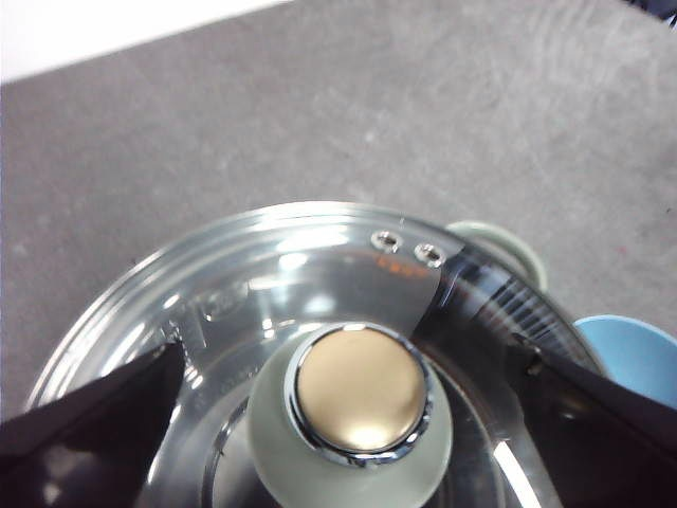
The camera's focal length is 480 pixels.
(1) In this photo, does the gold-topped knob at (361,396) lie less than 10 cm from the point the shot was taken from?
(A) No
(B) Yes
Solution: (A) No
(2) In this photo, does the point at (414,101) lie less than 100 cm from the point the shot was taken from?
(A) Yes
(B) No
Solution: (A) Yes
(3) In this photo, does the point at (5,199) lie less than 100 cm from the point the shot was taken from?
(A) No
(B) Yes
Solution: (B) Yes
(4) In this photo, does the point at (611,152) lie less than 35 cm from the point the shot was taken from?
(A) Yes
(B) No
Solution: (B) No
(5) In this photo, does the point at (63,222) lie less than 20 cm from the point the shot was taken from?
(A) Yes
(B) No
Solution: (B) No
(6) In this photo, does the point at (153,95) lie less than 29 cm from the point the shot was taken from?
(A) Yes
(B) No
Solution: (B) No
